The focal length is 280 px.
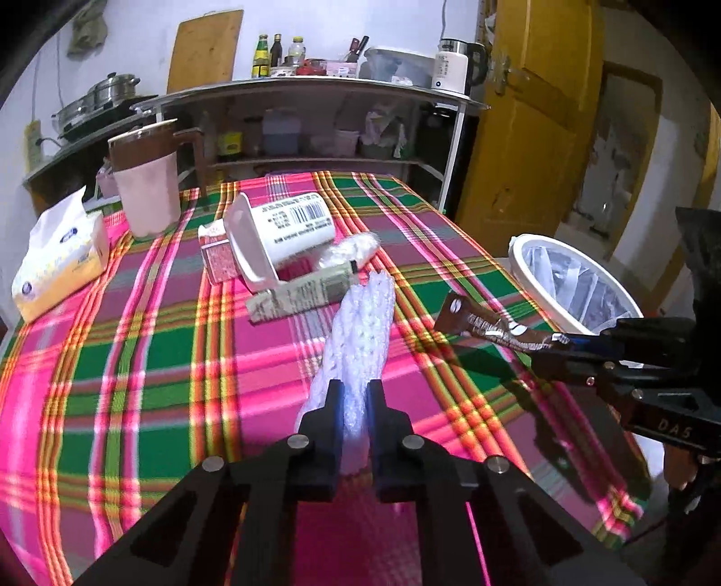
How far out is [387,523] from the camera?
10.1 cm

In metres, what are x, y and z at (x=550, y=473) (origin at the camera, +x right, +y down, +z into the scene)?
(0.116, 0.094, 0.115)

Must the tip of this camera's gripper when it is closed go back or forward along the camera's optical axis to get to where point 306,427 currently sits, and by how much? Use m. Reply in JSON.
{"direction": "back", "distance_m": 0.042}

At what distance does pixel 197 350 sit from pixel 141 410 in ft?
0.18

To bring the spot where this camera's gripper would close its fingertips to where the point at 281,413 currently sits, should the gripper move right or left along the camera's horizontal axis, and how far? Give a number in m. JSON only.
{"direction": "left", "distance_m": 0.040}

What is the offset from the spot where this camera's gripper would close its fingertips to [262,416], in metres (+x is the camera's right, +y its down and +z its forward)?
(-0.050, 0.019, 0.004)

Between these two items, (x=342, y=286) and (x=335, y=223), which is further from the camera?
(x=335, y=223)

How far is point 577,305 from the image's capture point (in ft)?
1.18

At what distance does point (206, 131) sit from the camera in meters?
0.81

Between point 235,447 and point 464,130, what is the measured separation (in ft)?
4.08

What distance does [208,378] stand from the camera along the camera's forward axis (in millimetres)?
146

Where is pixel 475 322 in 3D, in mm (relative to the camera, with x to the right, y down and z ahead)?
(65, 4, 143)

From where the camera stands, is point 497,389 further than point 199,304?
No

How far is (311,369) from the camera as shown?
0.16 meters

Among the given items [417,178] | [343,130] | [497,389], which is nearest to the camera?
[497,389]

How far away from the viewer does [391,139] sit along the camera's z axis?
1.01 m

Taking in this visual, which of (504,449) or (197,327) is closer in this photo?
(504,449)

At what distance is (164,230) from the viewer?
26.3 centimetres

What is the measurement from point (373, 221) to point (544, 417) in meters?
0.26

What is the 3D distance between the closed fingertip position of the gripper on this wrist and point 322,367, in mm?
20

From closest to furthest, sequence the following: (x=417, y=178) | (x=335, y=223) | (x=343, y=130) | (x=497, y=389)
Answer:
(x=497, y=389) → (x=335, y=223) → (x=343, y=130) → (x=417, y=178)

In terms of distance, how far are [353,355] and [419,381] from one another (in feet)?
0.17

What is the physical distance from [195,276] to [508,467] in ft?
0.82

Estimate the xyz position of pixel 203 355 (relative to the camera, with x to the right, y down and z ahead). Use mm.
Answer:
(-99, 26, 157)

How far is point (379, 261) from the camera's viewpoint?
9.83 inches

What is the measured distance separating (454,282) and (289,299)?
146 mm

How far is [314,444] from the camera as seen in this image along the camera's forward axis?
0.08 metres
